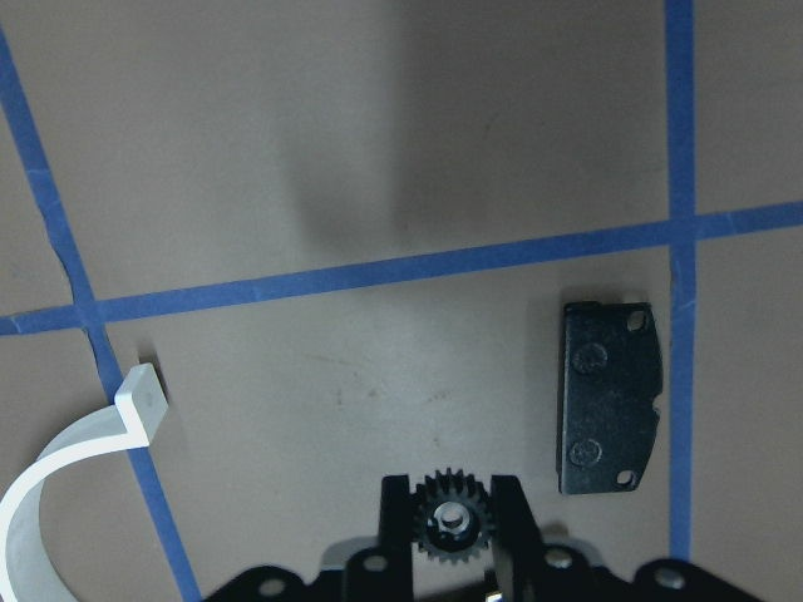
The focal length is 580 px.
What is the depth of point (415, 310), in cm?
23.9
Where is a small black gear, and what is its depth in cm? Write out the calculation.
Position in the image: (453, 521)
Edges: (415, 514), (493, 517)
Apparent size = sqrt((493 - 415)^2 + (517 - 514)^2) = 78 px
True size ≈ 1.8 cm
Depth = focal length * true size / apparent size = 580 * 1.8 / 78 = 13.4 cm
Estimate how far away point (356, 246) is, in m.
0.23
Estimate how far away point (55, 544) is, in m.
0.28
